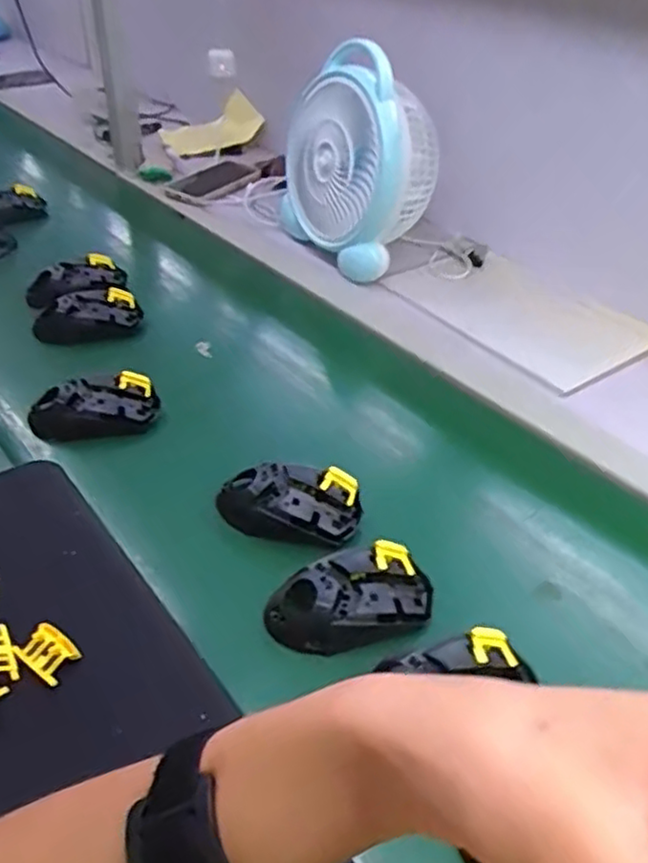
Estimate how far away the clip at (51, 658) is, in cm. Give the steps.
Edge pixels: (13, 646), (57, 685)
Physical span ≈ 3.8 cm
Apparent span = √((57 − 13)² + (685 − 646)²) = 59 px
Focal length ≈ 690 px
Depth = focal length × physical span ÷ apparent span = 690 × 3.8 ÷ 59 = 44.4 cm
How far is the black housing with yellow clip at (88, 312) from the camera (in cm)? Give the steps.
Edge pixels: (32, 326), (142, 309)
Physical span ≈ 12.1 cm
Apparent span = √((142 − 32)² + (326 − 309)²) = 111 px
Depth = focal length × physical span ÷ apparent span = 690 × 12.1 ÷ 111 = 75.2 cm
